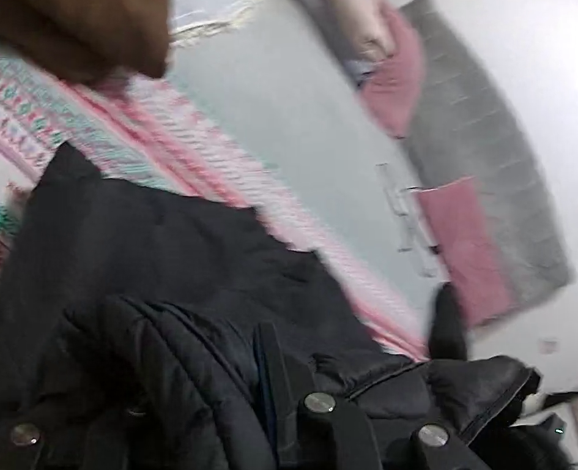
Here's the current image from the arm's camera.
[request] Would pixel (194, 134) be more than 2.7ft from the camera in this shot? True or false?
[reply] False
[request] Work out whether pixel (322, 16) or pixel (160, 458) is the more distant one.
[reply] pixel (322, 16)
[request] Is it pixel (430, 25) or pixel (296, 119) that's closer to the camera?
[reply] pixel (296, 119)
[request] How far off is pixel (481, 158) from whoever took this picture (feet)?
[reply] 5.3
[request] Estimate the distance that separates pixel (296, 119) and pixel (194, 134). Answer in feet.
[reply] 1.1
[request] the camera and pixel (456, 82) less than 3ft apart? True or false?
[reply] False
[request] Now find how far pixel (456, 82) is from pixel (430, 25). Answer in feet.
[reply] 1.2
